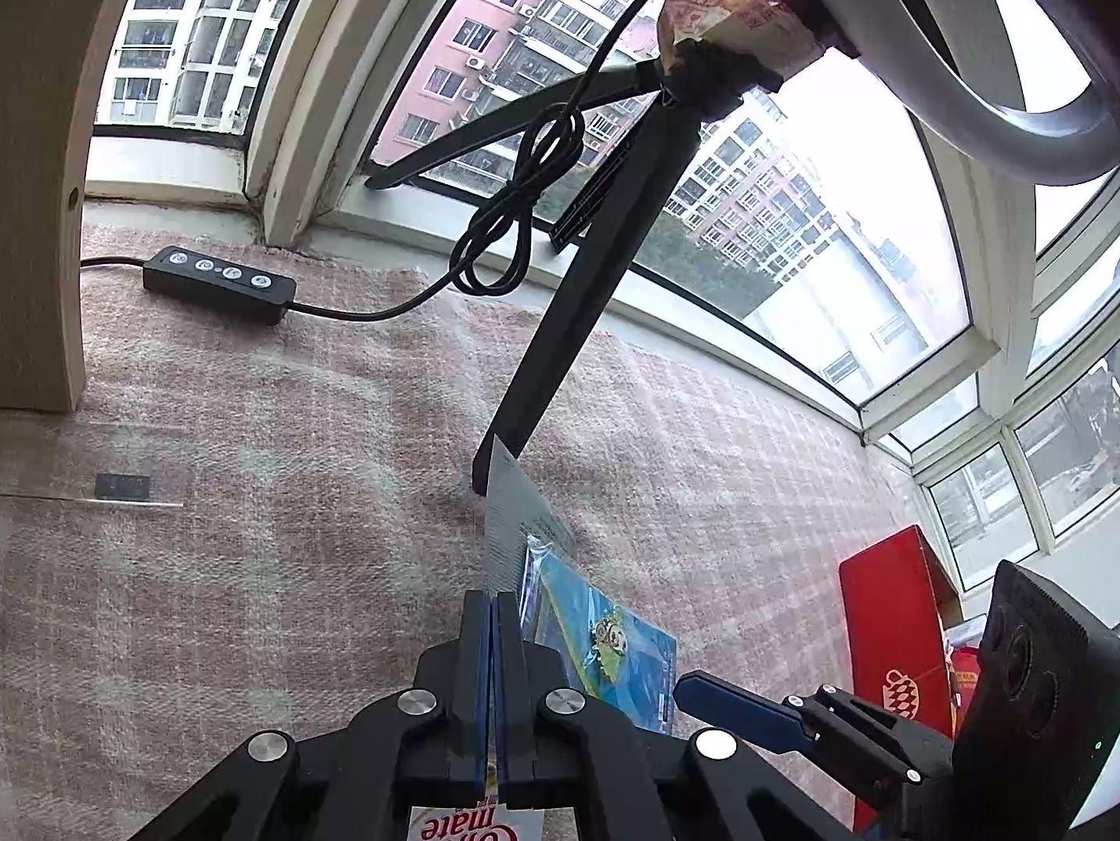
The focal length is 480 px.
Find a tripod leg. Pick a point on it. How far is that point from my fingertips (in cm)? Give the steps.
Where the fingertips would meet: pixel (491, 604), depth ≈ 13.1 cm
Tripod leg: pixel (667, 139), depth ≈ 12.1 cm
Forward = object depth - fingertip depth = 12.1 - 13.1 = -1.0 cm
Right of the fingertips ≈ 5.7 cm
Down from the fingertips ≈ -14.6 cm
Total distance = √(forward² + right² + down²) = √((-1.0)² + 5.7² + (-14.6)²) = 15.7 cm
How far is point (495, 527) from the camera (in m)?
0.149
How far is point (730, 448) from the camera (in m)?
0.331
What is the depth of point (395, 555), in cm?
16.1
